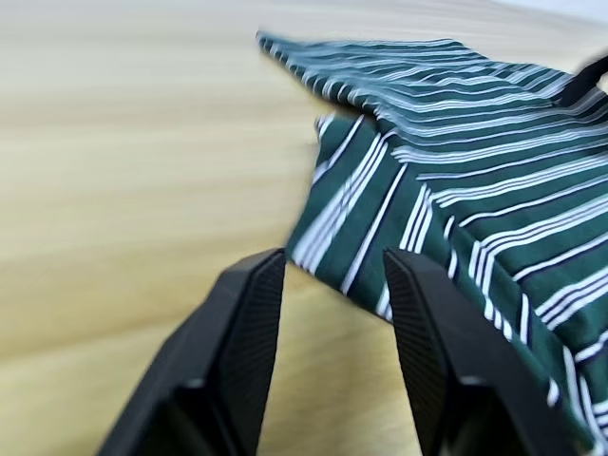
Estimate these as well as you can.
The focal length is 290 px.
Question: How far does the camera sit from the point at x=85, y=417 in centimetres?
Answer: 8.7 cm.

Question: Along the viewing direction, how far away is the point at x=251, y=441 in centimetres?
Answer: It's about 6.7 cm away.

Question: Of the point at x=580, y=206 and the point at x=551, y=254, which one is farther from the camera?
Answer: The point at x=580, y=206.

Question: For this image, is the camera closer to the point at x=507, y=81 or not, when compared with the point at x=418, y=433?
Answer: no

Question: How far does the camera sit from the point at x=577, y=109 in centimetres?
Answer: Close to 28.9 cm.

